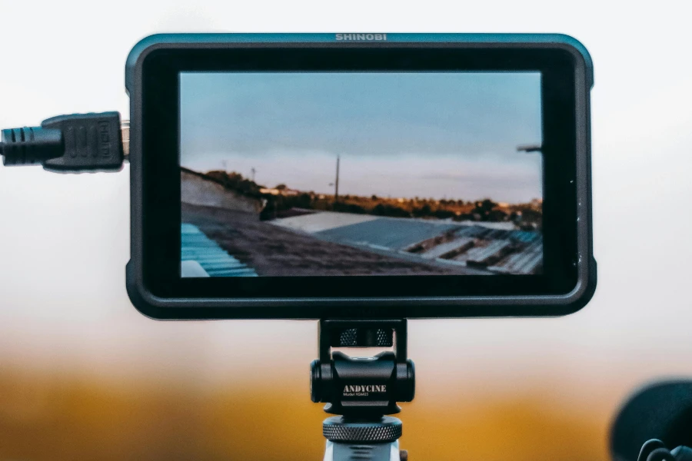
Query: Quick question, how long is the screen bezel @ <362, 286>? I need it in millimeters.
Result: Taking its longest dimension, the screen bezel @ <362, 286> measures about 140 millimeters.
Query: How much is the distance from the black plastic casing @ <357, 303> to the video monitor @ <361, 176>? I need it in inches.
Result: Going straight from the black plastic casing @ <357, 303> to the video monitor @ <361, 176> covers 1.7 inches.
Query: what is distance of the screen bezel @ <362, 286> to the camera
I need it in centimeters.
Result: The screen bezel @ <362, 286> has a depth from the camera of 33.6 centimeters.
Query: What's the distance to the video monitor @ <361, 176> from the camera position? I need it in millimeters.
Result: The z-distance from the camera to the video monitor @ <361, 176> is 340 millimeters.
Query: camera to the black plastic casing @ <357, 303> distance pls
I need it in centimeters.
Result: The black plastic casing @ <357, 303> appears at a camera distance of 33.3 centimeters.
